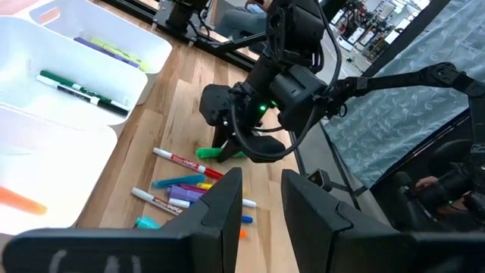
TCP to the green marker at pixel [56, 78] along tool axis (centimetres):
29.1
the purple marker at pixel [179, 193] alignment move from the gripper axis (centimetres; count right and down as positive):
-10.5, 14.2
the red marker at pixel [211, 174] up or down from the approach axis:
down
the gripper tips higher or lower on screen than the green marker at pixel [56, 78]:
lower
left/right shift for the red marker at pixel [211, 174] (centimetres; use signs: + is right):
-6.8
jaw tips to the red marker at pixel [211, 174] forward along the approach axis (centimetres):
27.9
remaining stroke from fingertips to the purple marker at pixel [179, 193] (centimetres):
21.1
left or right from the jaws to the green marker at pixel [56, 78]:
left
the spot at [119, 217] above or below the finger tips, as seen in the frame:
below
